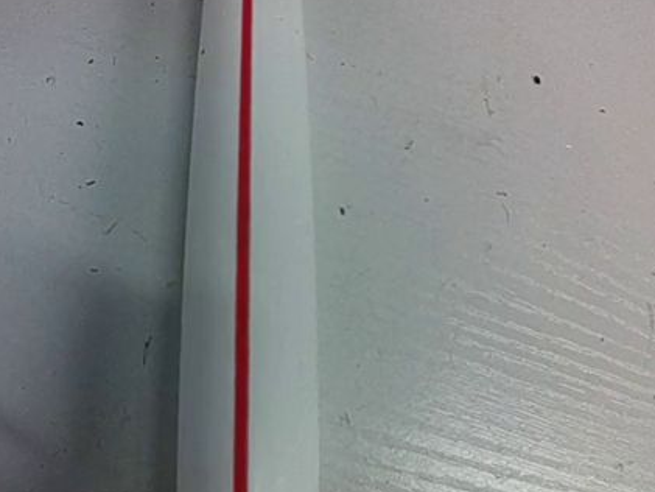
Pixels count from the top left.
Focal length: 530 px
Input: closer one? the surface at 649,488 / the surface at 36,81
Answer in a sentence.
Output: Looking at the surface at 649,488 and the surface at 36,81, what sits nearer the lens is the surface at 649,488.
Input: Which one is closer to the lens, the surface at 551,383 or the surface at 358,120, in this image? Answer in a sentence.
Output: When the surface at 551,383 and the surface at 358,120 are compared by distance to the camera, the closer is the surface at 551,383.
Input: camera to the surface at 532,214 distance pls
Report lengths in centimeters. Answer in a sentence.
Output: The z-distance from the camera to the surface at 532,214 is 11.9 centimeters.
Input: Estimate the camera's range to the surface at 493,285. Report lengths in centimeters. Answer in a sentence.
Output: From where the picture was taken, the surface at 493,285 is about 11.3 centimeters away.
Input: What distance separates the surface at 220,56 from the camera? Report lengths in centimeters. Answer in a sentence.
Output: The camera sees the surface at 220,56 at a depth of 12.0 centimeters.
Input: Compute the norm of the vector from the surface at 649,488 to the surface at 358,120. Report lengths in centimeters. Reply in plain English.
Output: Straight-line distance, the surface at 649,488 to the surface at 358,120: 11.1 centimeters.
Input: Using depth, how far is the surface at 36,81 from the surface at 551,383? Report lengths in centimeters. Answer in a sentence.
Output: The Euclidean distance from the surface at 36,81 to the surface at 551,383 measures 15.3 centimeters.
